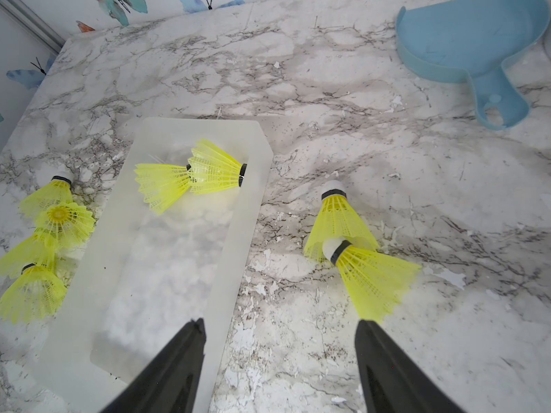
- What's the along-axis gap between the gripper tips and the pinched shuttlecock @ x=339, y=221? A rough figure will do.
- 11 centimeters.
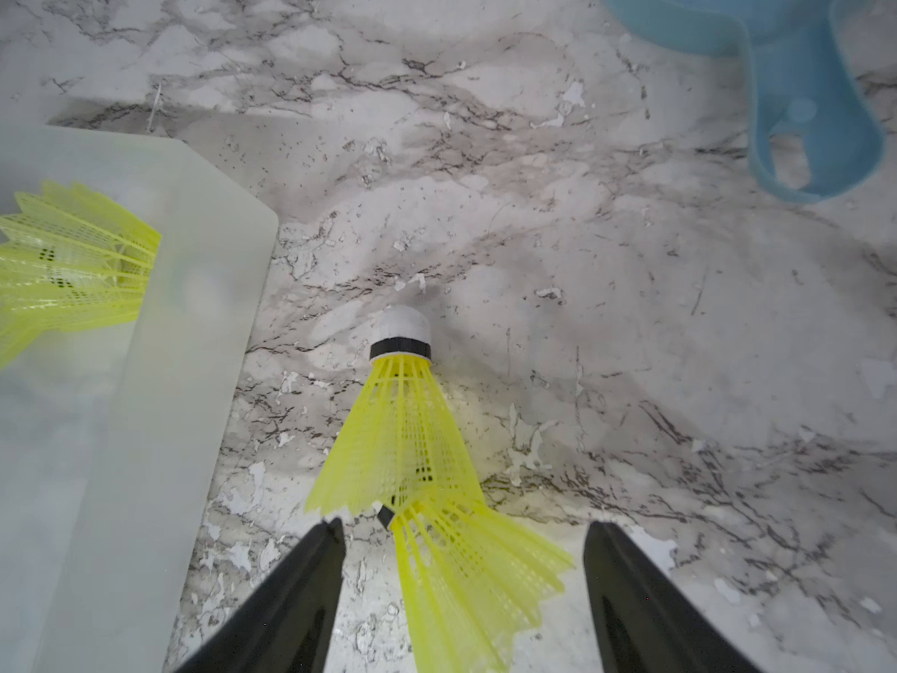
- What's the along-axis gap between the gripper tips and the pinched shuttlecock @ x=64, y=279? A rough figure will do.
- 9 centimeters.
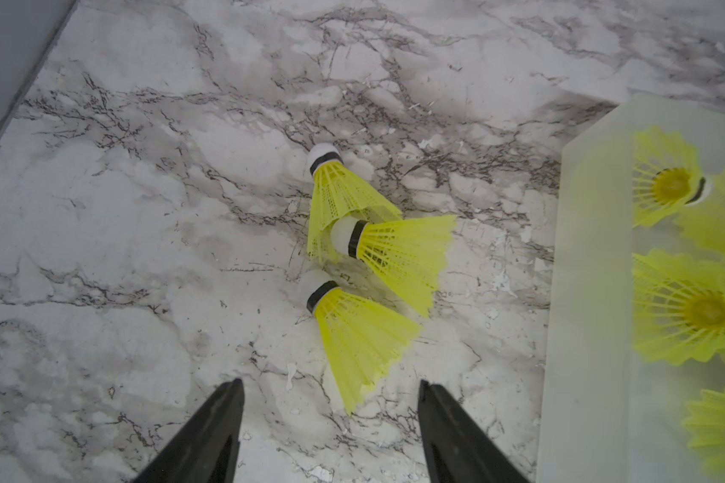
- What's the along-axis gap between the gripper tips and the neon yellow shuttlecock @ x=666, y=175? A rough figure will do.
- 11 centimeters.
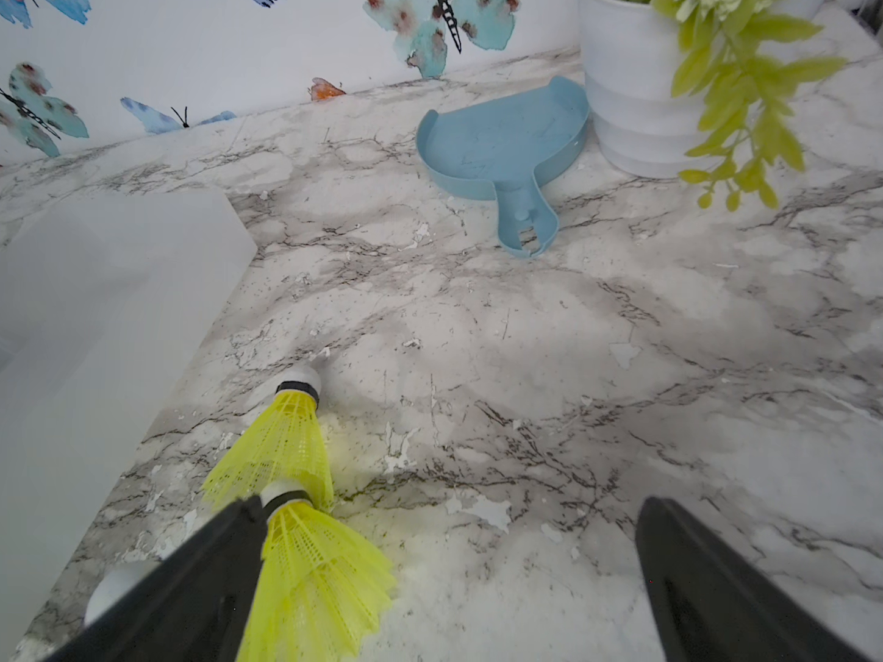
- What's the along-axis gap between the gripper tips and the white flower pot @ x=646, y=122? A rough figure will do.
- 20 centimeters.
